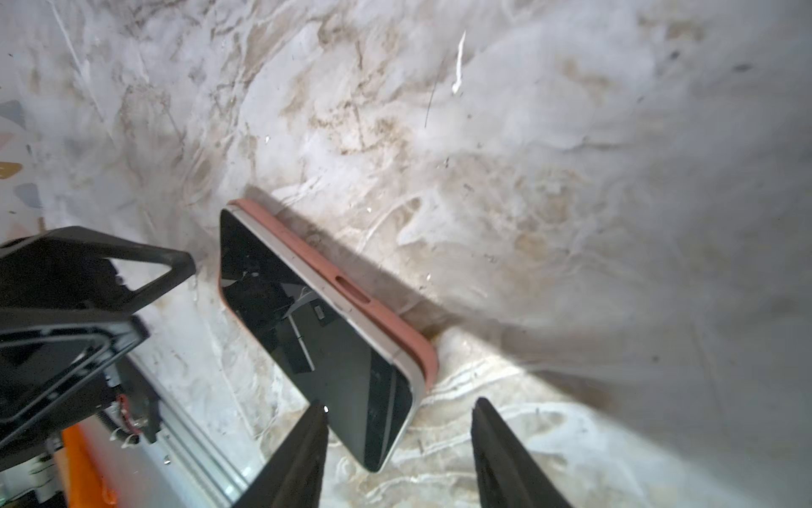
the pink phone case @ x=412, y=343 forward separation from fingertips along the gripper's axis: 1.2 inches
